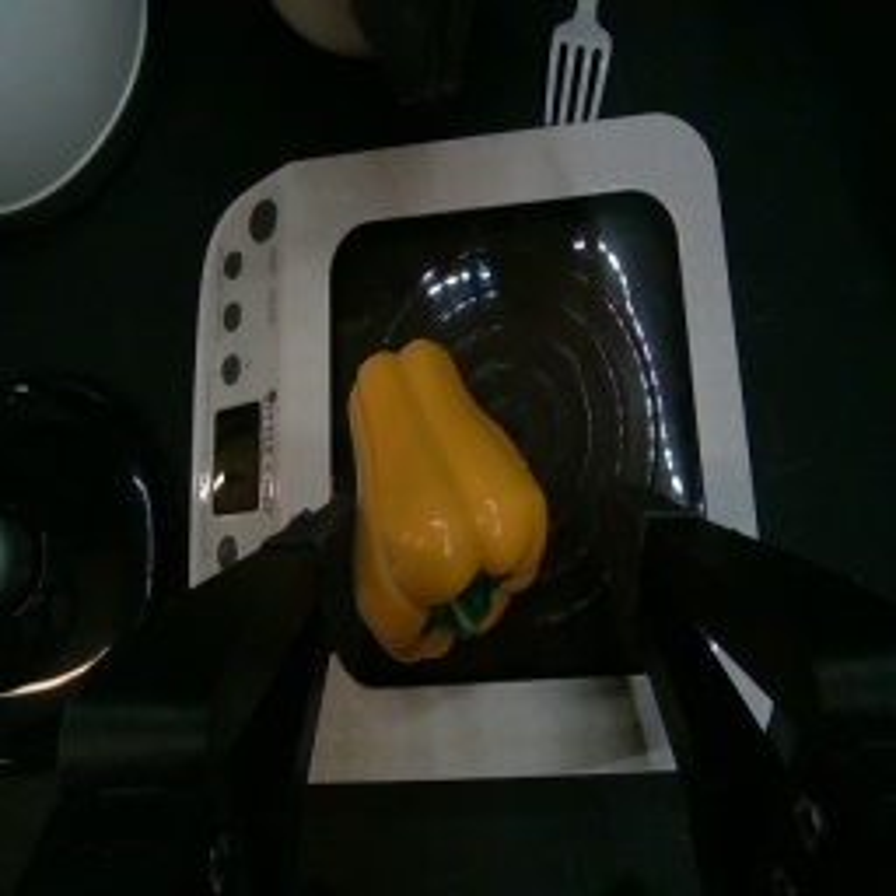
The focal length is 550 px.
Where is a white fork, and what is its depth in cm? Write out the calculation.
Pixel: (579, 47)
Opposite edges: (549, 60), (605, 66)
Size in the image = sqrt((605 - 549)**2 + (66 - 60)**2) = 56 px
Actual size ~ 2.4 cm
Distance from the camera = focal length * actual size / size in the image = 550 * 2.4 / 56 = 23.6 cm
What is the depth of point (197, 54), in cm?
24.6
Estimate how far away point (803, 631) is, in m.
0.076
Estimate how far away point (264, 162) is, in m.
0.233
